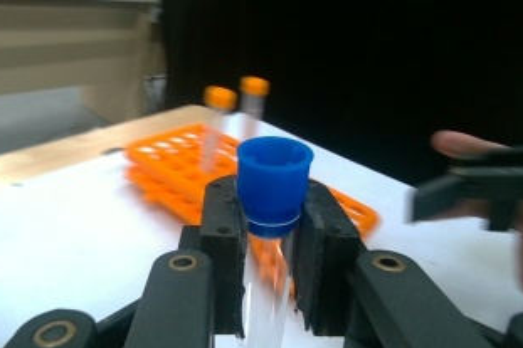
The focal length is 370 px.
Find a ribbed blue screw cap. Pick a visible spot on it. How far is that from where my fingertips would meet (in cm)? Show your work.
Where the fingertips would meet: pixel (257, 208), depth ≈ 11.2 cm
Ribbed blue screw cap: pixel (273, 157), depth ≈ 9.8 cm
Ahead = object depth − fingertip depth = 9.8 − 11.2 = -1.4 cm
Right of the fingertips ≈ 0.3 cm
Down from the fingertips ≈ -1.4 cm
Straight-line distance = √(ahead² + right² + down²) = √((-1.4)² + 0.3² + (-1.4)²) = 2.0 cm
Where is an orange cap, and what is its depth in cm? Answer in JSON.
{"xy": [253, 86], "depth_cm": 35.9}
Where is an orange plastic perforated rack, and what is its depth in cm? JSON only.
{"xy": [169, 179], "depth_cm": 34.7}
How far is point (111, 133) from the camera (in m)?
0.552
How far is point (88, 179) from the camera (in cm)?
40.4
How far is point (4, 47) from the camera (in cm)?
134.1
